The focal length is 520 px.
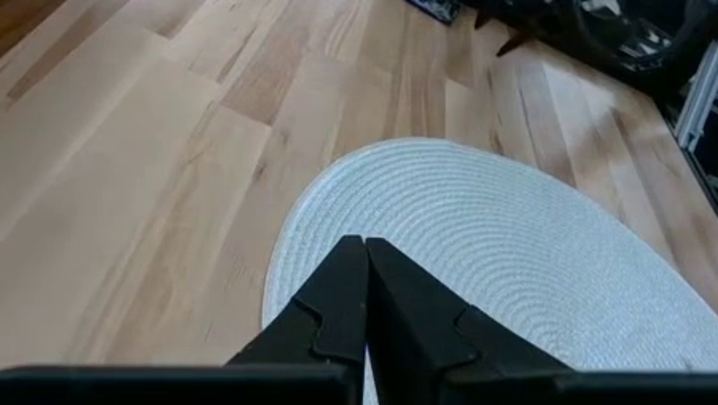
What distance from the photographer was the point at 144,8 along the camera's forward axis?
363mm

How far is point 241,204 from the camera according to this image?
0.287 m

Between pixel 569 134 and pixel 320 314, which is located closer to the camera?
pixel 320 314

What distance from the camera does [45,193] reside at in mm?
238

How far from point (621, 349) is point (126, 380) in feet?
1.221

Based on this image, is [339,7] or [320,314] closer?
[320,314]

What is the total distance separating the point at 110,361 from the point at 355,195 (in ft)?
0.571

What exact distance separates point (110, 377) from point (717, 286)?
0.532 metres

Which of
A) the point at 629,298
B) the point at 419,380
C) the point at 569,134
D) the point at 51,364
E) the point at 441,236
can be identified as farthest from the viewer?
the point at 569,134

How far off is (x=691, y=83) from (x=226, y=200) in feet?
2.101

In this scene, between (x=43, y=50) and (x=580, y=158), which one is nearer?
(x=43, y=50)

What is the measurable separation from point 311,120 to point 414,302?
0.298m

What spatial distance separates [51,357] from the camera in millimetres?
198

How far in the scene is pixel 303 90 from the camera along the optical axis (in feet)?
1.250

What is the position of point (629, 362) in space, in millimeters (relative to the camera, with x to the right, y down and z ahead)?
(171, 101, 342)

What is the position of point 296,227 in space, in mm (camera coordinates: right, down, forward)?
(-36, 14, 293)

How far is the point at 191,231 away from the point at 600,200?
14.22 inches

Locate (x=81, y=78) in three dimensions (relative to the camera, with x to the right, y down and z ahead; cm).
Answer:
(-16.6, -7.4, 29.4)

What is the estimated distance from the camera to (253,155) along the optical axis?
0.316m

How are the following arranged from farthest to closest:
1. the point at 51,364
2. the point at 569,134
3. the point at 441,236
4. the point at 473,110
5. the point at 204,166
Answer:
1. the point at 569,134
2. the point at 473,110
3. the point at 441,236
4. the point at 204,166
5. the point at 51,364

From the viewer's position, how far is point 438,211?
0.356 meters

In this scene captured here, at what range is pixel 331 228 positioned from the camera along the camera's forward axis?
0.305 meters

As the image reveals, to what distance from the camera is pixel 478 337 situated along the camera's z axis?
0.220ft
